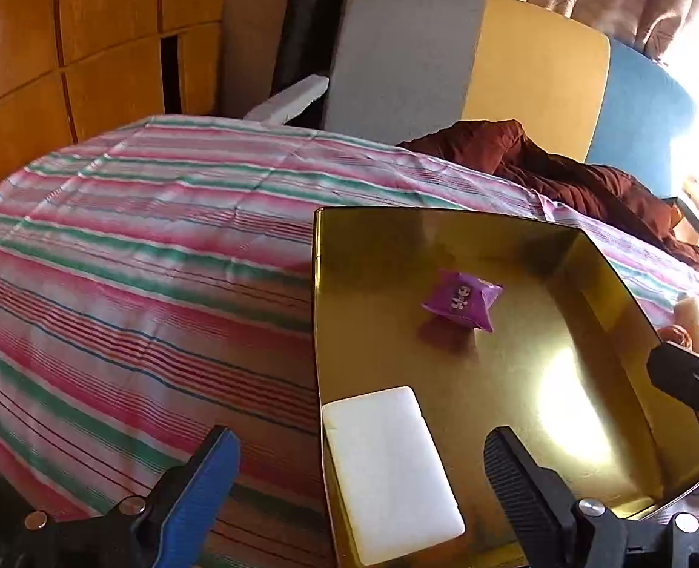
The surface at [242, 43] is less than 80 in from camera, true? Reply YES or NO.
YES
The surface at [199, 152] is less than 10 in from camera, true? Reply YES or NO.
NO
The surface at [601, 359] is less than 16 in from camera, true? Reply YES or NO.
YES
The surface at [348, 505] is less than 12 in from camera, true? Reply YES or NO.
YES
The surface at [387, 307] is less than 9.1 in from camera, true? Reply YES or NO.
NO
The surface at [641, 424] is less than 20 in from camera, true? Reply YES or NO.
YES
